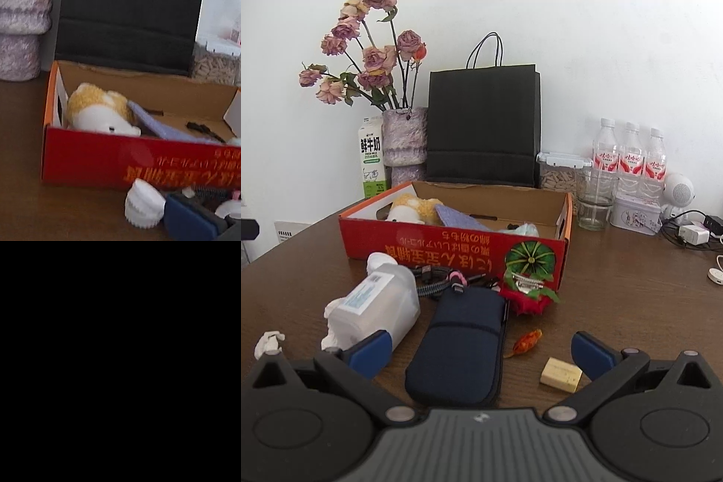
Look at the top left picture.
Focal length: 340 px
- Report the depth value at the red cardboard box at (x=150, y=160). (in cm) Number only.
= 35.0
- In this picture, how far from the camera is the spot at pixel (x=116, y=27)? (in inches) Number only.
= 23.5
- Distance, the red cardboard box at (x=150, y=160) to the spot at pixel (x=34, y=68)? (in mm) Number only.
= 368
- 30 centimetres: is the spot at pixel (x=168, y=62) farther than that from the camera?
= yes
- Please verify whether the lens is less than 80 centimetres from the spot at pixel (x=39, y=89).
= yes
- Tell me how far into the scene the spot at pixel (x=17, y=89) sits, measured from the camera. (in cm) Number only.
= 57.9
